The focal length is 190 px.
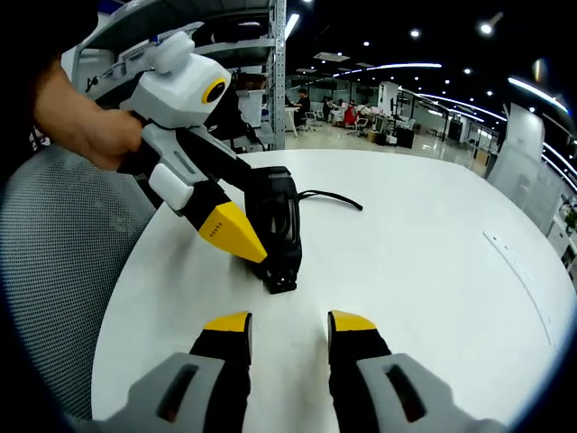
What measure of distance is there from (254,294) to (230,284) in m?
0.026

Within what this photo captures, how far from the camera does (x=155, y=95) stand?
8.8 cm

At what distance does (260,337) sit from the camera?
4.94 inches

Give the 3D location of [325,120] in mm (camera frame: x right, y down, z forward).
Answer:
(994, -3063, 5054)

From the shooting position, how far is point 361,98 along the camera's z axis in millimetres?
4991

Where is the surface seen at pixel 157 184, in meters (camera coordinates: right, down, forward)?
(-0.085, -0.024, 0.098)

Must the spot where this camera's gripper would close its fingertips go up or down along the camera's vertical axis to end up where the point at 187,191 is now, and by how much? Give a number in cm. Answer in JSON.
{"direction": "up", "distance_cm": 8.1}

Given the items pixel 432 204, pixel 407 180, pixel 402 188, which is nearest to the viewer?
pixel 432 204

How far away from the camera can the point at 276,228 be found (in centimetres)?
15.4

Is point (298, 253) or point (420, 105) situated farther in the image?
point (420, 105)

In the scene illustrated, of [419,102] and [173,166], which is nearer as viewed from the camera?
[173,166]

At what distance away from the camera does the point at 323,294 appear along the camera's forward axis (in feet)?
0.519

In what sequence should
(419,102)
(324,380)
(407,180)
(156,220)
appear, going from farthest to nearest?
(419,102)
(407,180)
(156,220)
(324,380)

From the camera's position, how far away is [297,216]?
15.9cm

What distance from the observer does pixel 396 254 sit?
19.4cm

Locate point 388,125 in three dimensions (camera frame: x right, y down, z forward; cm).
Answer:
(238.7, -240.8, 384.8)

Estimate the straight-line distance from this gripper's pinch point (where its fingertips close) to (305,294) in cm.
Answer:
3.4

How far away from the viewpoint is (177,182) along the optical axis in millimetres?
100

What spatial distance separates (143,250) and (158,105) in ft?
0.603

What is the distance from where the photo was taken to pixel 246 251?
0.417ft

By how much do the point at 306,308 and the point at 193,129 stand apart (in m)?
0.195

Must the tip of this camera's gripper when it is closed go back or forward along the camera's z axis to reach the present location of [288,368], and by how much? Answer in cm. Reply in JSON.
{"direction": "back", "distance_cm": 2.0}

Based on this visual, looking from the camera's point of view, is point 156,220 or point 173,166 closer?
point 173,166

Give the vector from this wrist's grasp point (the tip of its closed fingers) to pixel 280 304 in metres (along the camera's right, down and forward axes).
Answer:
(-0.013, 0.007, 0.025)

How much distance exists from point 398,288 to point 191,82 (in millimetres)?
250

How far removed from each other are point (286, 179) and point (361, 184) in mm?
232

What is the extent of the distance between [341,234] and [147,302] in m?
0.230
